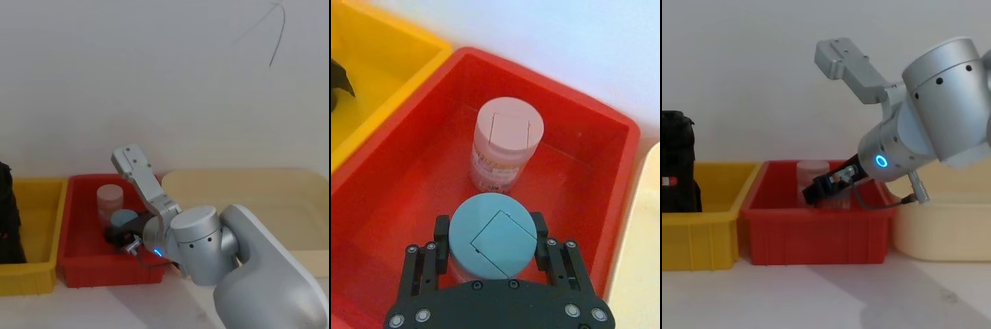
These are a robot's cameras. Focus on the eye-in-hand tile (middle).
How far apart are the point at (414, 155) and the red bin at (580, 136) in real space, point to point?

Roughly 0.159 metres.

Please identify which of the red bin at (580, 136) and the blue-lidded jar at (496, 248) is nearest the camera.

The blue-lidded jar.

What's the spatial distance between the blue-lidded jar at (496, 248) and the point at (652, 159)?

Roughly 0.173 metres.

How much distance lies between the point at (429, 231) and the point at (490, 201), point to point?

Roughly 0.102 metres.

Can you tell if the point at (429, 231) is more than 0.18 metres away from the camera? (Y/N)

Y.

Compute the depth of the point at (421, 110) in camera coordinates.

Roughly 0.219 metres.

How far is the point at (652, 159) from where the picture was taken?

Roughly 0.237 metres.

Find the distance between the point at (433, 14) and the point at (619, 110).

Roughly 0.202 metres.

